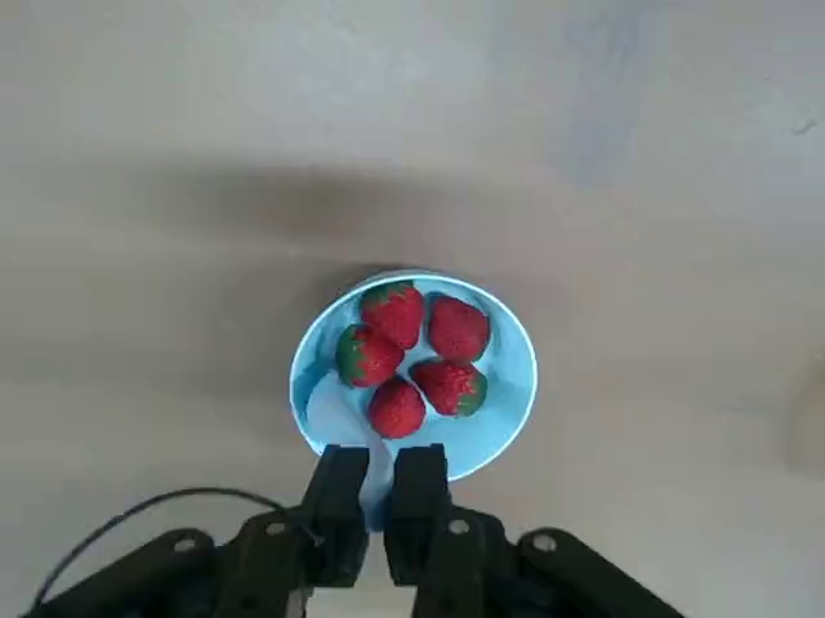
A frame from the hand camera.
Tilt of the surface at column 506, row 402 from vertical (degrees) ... 26°
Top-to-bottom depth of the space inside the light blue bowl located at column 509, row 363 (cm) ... 4 cm
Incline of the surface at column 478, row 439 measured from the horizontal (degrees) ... 63°
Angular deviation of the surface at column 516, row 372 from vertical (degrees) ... 25°
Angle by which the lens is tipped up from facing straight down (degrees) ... 22°
